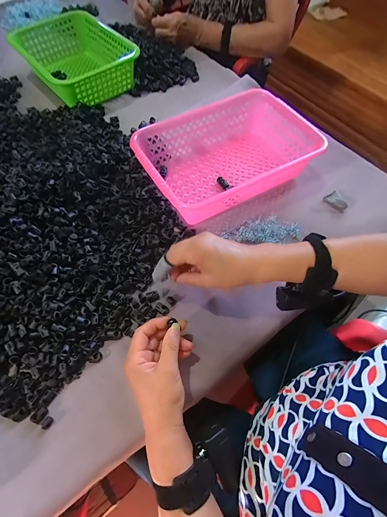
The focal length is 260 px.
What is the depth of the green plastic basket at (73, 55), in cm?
67.4
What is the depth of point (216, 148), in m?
0.472
